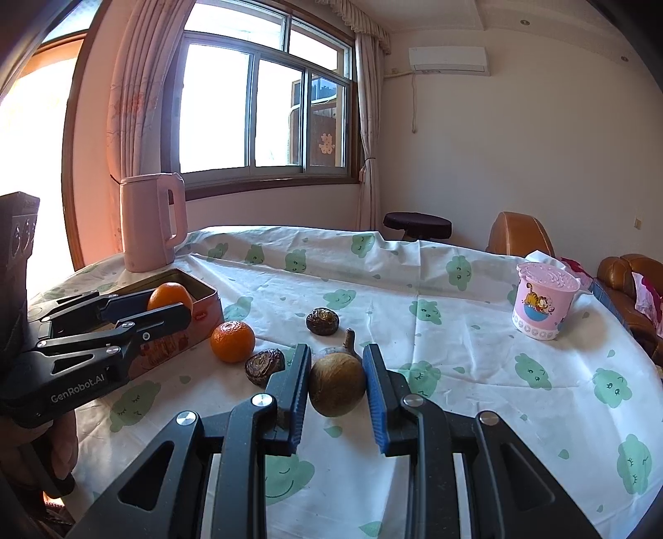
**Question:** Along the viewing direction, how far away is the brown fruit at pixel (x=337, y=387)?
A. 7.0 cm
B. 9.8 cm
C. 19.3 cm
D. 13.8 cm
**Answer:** B

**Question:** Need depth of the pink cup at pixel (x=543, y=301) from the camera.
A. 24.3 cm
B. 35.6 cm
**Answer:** A

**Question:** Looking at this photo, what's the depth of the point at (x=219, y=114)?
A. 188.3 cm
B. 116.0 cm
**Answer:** B

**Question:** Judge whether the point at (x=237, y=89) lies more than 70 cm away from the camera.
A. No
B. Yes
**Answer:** B

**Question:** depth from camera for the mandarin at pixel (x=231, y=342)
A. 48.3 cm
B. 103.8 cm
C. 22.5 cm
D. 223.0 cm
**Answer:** C

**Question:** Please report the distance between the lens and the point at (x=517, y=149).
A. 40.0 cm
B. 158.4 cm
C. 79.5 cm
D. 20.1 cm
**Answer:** B

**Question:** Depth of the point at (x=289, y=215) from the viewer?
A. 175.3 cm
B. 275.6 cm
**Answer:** A

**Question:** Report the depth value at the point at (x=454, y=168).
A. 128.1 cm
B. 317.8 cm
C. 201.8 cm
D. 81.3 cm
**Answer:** C

